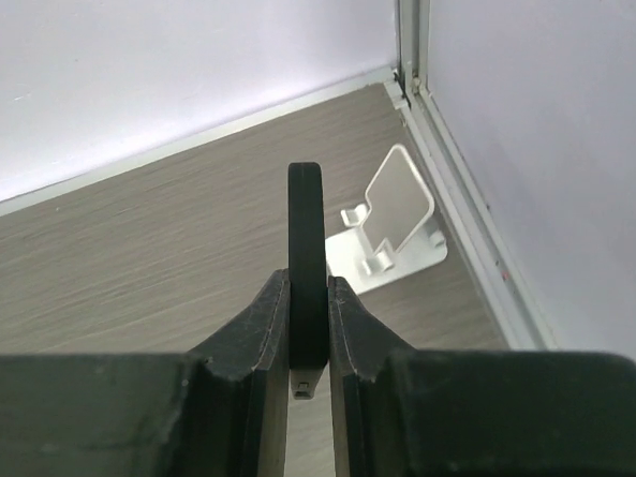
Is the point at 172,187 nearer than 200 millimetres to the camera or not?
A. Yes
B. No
B

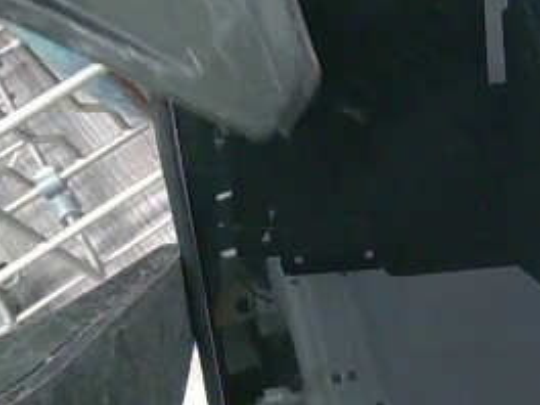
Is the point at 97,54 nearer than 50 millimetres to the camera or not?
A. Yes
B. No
B

